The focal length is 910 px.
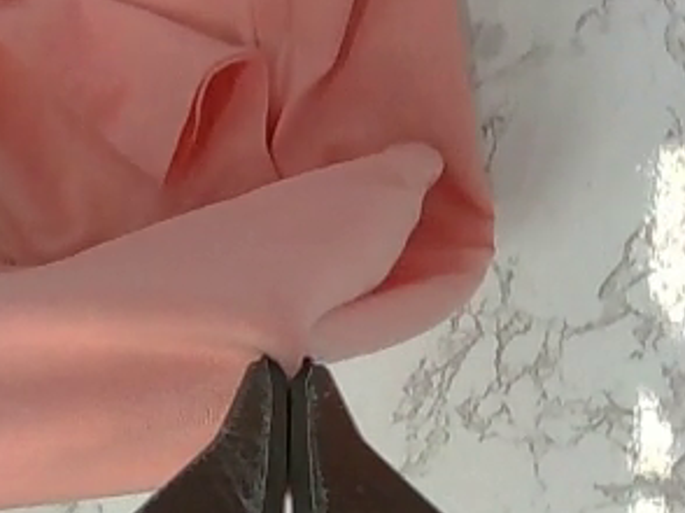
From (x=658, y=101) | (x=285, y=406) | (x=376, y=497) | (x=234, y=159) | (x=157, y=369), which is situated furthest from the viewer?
(x=234, y=159)

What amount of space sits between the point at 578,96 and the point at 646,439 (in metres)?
0.13

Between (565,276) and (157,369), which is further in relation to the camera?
(565,276)

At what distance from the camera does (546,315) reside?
1.131 ft

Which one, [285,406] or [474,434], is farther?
[474,434]

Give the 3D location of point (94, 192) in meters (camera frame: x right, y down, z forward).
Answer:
(-0.100, -0.026, 0.361)

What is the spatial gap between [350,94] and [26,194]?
0.14m

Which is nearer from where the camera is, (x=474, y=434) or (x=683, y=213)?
(x=683, y=213)

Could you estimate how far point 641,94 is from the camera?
32.1 cm

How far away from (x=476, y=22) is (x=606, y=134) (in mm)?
61

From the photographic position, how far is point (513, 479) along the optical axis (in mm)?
362

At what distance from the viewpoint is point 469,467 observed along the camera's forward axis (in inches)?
14.36

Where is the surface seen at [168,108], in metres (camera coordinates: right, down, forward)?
(-0.065, -0.055, 0.340)

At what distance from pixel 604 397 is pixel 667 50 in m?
0.13

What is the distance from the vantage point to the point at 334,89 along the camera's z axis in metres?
0.34

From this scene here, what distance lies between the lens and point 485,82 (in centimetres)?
33.1

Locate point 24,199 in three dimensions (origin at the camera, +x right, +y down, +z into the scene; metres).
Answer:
(-0.130, -0.023, 0.366)

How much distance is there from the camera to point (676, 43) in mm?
314

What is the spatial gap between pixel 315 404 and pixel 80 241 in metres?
0.26

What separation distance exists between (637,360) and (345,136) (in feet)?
0.45

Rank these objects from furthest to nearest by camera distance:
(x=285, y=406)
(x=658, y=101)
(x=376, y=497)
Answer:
1. (x=658, y=101)
2. (x=285, y=406)
3. (x=376, y=497)

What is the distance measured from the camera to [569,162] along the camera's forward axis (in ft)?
1.08

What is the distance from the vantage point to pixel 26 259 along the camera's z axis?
373 millimetres
